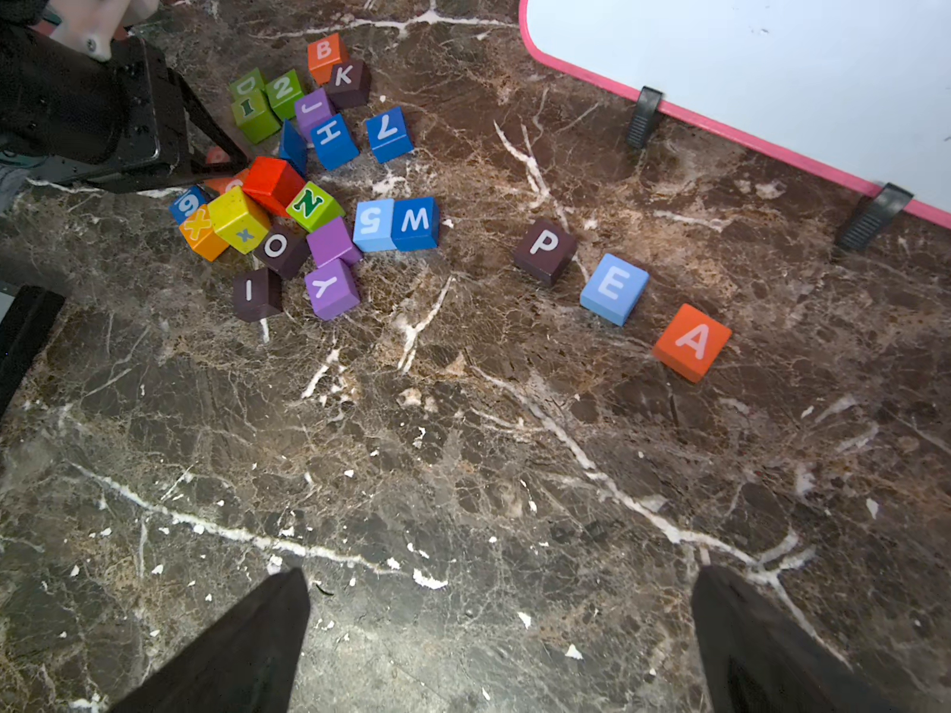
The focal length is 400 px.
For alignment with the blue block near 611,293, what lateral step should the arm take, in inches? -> Right 2.7in.
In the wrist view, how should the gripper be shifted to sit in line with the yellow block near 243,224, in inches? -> Left 7.5in, up 1.7in.
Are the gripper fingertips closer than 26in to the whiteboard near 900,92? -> Yes.
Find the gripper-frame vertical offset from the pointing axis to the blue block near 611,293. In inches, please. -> Up 0.7in.
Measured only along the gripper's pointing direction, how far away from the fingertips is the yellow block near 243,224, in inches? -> 9.8in.
